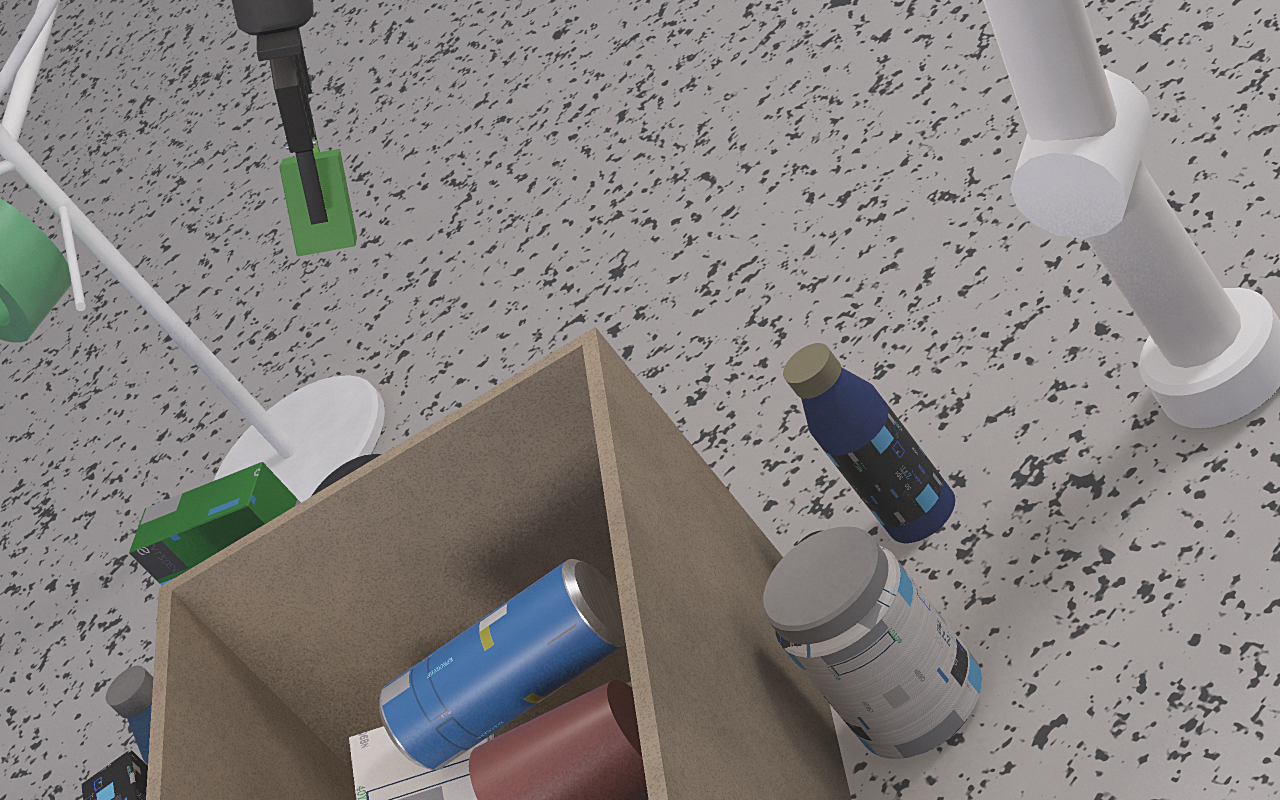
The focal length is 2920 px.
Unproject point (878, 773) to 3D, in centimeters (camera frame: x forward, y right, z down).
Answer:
(155.7, 12.7, 19.9)

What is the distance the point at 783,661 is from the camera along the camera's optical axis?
157.9cm

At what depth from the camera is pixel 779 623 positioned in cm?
150.3

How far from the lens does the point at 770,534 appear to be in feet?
5.765

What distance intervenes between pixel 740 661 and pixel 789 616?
3.4 centimetres

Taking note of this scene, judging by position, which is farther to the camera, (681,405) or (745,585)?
(681,405)

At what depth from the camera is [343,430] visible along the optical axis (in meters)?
2.107

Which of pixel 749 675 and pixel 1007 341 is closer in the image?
pixel 749 675

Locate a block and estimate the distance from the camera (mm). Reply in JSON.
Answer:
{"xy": [334, 205], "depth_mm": 1729}

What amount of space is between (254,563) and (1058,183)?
50.3cm

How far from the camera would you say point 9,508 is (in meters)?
2.356

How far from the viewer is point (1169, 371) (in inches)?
62.76

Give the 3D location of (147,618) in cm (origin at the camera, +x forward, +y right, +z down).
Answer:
(210.9, -35.6, 15.8)

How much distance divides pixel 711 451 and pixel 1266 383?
40.4 cm

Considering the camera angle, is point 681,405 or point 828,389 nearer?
point 828,389

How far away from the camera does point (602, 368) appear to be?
156.4 cm

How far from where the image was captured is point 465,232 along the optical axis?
7.352 feet

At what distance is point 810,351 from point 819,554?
148mm

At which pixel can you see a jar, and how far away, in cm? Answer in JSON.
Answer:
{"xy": [871, 642], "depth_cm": 149.4}
